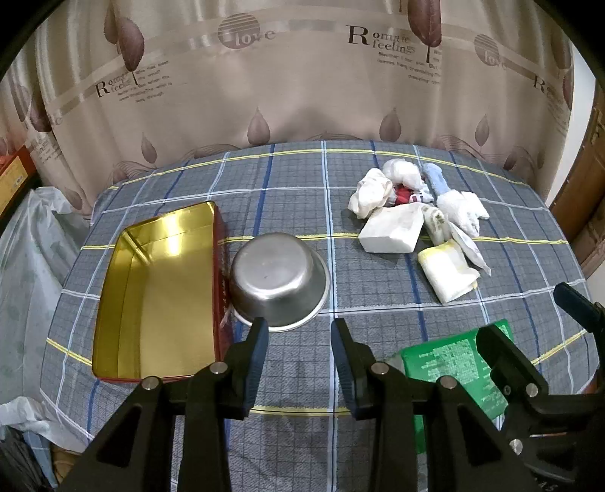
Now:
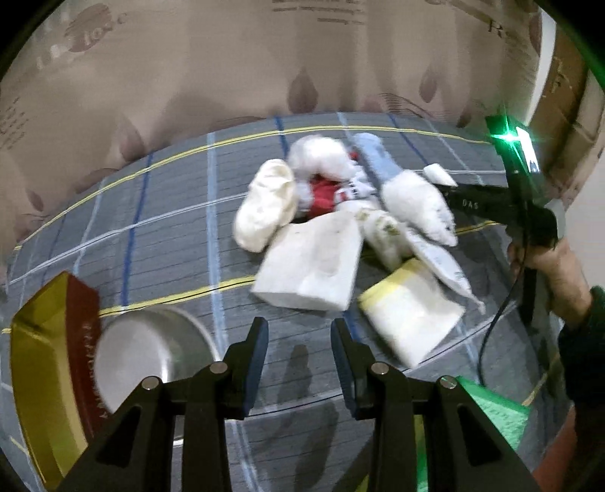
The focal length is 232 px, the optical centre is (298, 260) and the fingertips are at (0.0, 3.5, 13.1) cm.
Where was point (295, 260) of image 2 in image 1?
[387, 223]
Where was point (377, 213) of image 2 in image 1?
[433, 208]
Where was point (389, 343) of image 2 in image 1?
[432, 283]
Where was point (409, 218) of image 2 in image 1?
[451, 216]
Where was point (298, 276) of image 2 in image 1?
[389, 230]
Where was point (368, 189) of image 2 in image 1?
[429, 197]
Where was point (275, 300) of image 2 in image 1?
[371, 245]
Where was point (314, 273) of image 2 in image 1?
[399, 228]
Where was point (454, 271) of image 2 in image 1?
[474, 248]
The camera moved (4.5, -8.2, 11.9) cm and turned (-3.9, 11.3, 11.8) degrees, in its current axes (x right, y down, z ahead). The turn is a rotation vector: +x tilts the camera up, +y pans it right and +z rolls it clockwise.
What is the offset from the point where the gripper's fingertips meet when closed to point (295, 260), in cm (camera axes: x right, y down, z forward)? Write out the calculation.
Same point in image 1: (387, 223)
Lens distortion: too large to triangulate
Depth by eye ≈ 16.2 cm
Right of the camera = (x - centre x) * depth / focal length = (295 - 298) * 16.2 / 232 = -0.2 cm
Down from the camera = (y - centre y) * depth / focal length = (260 - 260) * 16.2 / 232 = 0.0 cm
From the fingertips = (right, down, depth) - fingertips = (-0.2, 0.0, 16.2) - (0.0, 3.5, 13.1) = (-0.2, -3.5, 3.1) cm
Between the fingers? no
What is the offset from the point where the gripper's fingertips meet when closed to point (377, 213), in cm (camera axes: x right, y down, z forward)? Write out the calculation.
Same point in image 1: (433, 208)
Lens distortion: too large to triangulate
Depth by eye ≈ 16.6 cm
Right of the camera ≈ 6.0 cm
Down from the camera ≈ -3.6 cm
From the fingertips = (right, down, depth) - fingertips = (6.0, -3.6, 16.6) - (0.0, 3.5, 13.1) = (6.0, -7.1, 3.5) cm
Between the fingers? no
